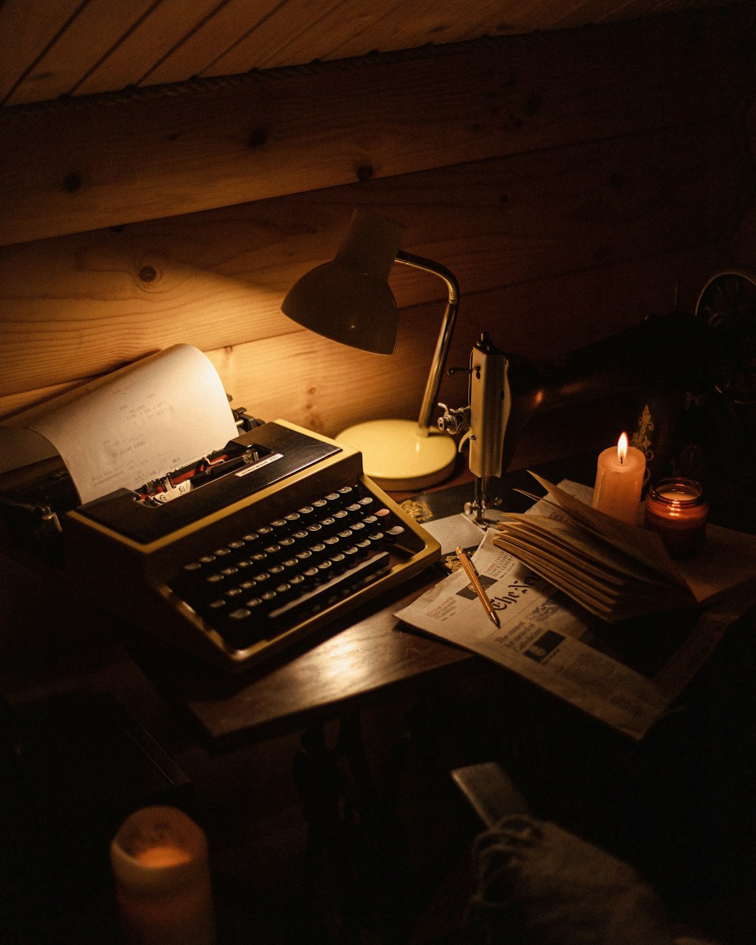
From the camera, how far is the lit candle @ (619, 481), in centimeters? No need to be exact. 141cm.
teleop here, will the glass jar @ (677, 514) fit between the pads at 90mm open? Yes.
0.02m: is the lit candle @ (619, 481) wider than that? Yes.
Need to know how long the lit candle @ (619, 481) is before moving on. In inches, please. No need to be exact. 4in.
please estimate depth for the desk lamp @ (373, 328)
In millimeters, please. 1356mm.
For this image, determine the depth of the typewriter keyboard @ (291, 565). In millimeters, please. 1290mm.
